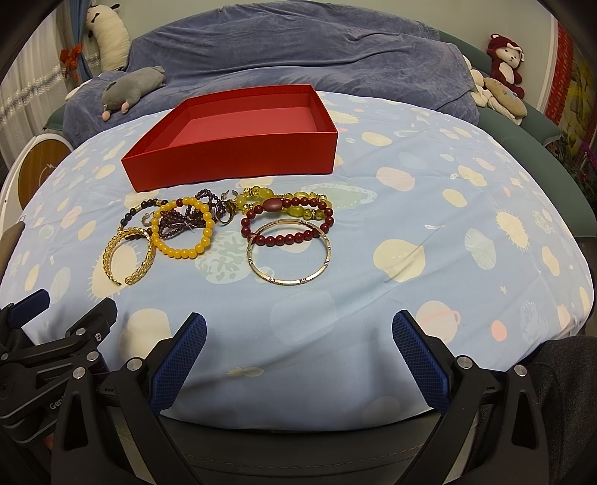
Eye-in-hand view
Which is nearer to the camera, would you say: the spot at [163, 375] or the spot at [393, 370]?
the spot at [163, 375]
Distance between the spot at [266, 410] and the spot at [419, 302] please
roughly 12.5 centimeters
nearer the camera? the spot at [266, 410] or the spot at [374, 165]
the spot at [266, 410]
